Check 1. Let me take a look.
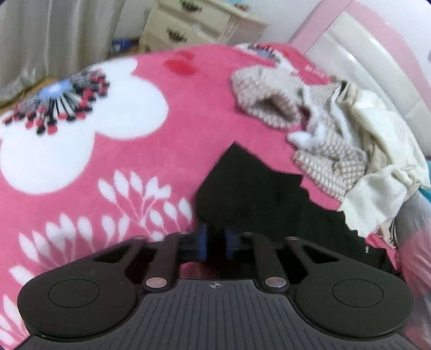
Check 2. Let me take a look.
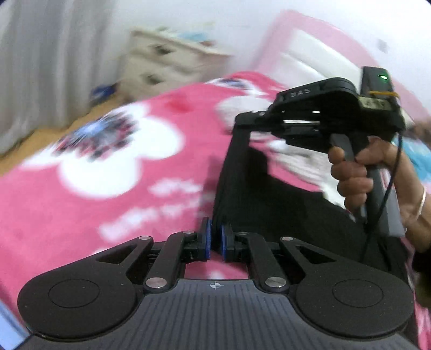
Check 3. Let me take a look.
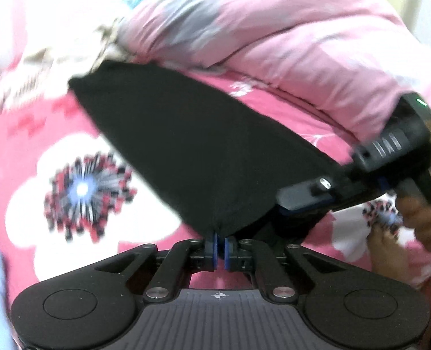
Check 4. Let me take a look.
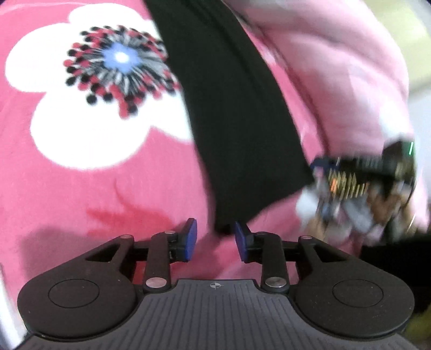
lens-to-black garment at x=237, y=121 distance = 0.232 m.
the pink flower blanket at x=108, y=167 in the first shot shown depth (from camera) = 0.151 m.
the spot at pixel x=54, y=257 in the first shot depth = 0.097 m.
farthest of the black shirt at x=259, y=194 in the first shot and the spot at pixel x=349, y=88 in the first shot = The spot at pixel x=349, y=88 in the first shot.
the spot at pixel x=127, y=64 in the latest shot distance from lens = 0.166 m.
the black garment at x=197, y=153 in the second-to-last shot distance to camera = 0.262 m.
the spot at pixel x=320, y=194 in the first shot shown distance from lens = 0.286 m.
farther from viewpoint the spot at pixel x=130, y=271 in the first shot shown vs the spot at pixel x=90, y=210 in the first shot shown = The spot at pixel x=90, y=210 in the first shot shown.
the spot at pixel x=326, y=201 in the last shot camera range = 0.368 m.
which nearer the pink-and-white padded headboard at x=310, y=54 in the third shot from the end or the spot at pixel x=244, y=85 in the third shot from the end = The spot at pixel x=244, y=85 in the third shot from the end.
